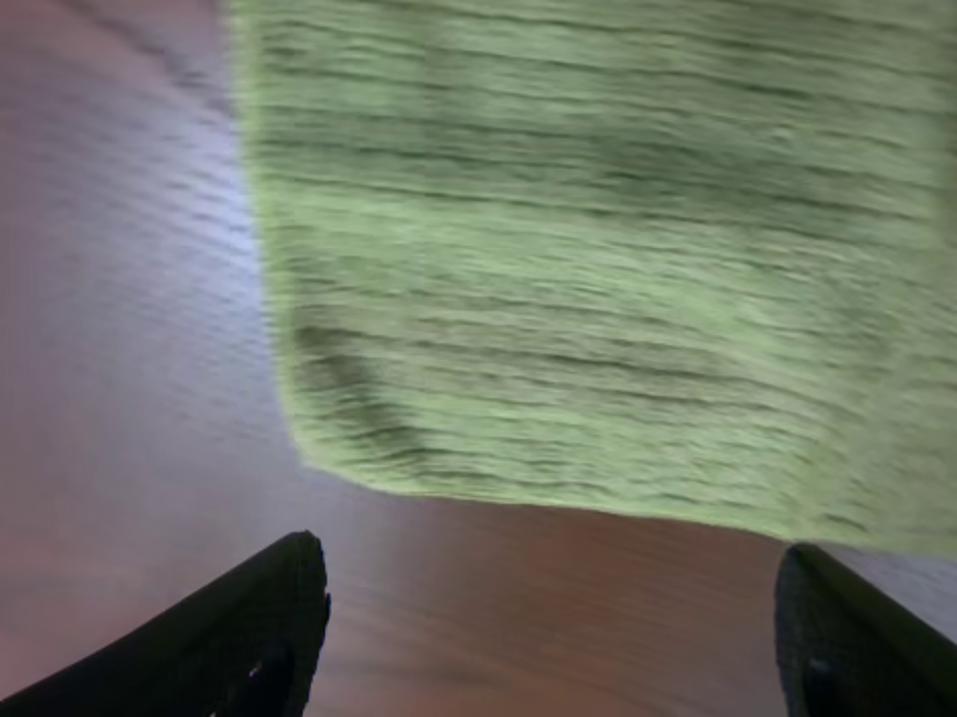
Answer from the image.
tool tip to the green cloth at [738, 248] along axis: 8.1 centimeters.
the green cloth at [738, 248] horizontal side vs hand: Right.
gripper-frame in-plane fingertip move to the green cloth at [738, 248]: Right: 4.5 centimeters, then up: 2.8 centimeters.
